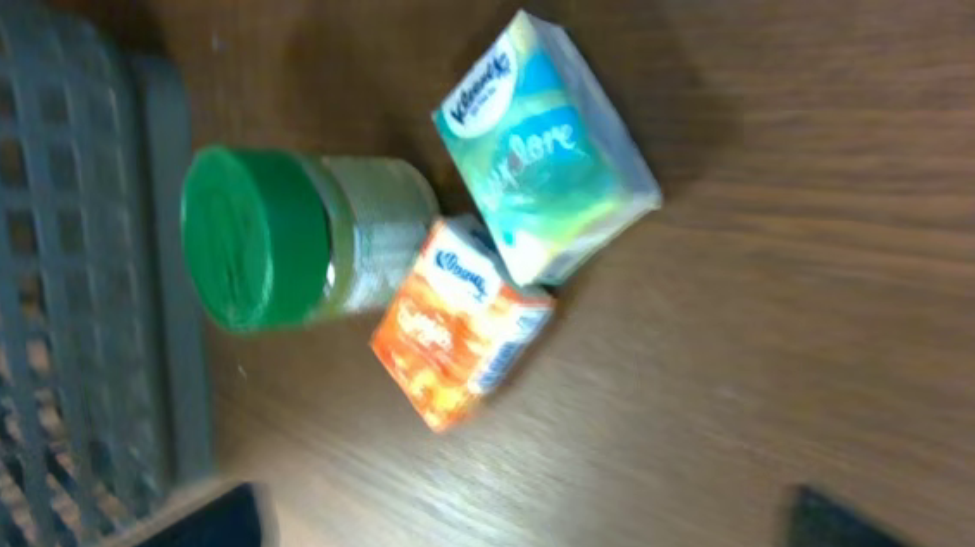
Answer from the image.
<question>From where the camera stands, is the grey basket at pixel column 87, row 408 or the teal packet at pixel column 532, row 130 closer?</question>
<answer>the teal packet</answer>
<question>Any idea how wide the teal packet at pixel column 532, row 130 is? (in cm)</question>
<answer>5.5 cm</answer>
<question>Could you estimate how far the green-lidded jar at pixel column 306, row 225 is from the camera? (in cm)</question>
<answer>19.0 cm</answer>
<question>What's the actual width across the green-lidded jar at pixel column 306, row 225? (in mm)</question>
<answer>62 mm</answer>
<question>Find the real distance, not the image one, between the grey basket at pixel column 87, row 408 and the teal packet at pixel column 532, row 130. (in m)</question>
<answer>0.354 m</answer>
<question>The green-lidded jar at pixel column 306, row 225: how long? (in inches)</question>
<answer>3.6 in</answer>
